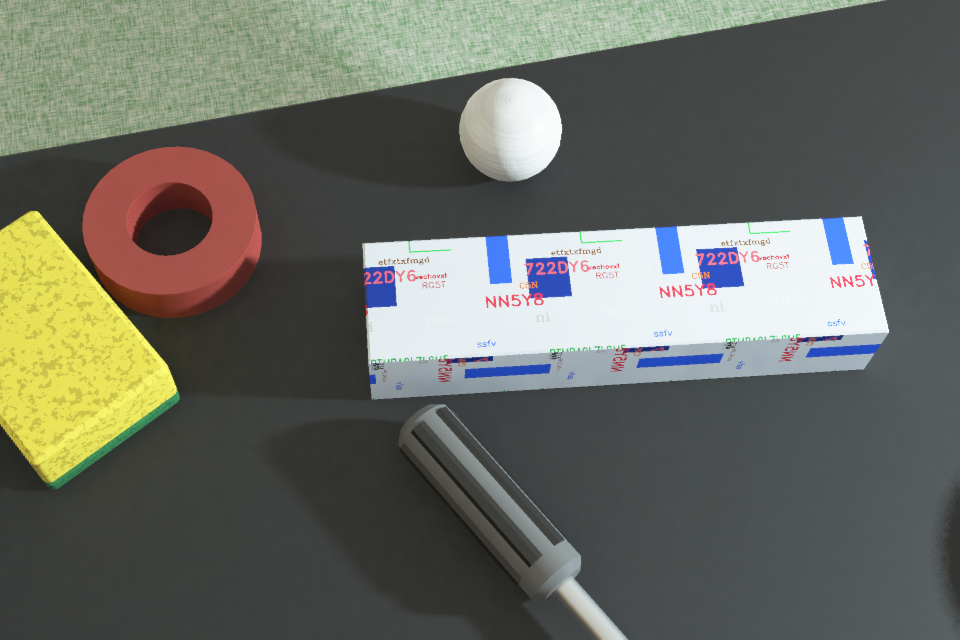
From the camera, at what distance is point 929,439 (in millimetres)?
502

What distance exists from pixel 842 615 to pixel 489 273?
6.72 inches

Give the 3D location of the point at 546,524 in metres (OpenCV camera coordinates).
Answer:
(0.022, 0.069, 0.460)

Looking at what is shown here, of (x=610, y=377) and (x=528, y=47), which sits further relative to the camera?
(x=528, y=47)

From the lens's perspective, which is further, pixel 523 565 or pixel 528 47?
pixel 528 47

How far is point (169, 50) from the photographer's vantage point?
1.704m

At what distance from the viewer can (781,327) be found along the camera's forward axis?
1.586 feet

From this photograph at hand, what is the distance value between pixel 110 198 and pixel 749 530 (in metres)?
0.265

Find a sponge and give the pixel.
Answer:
(68,358)

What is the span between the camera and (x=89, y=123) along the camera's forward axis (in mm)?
1652

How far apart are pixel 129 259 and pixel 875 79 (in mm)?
314

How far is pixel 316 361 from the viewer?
508 millimetres

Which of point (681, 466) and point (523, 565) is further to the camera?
point (681, 466)

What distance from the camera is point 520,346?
477 millimetres

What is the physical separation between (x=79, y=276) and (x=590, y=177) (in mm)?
201

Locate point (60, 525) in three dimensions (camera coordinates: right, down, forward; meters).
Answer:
(-0.146, 0.072, 0.476)

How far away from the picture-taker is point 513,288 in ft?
1.597

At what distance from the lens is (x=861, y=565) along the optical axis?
0.480 meters
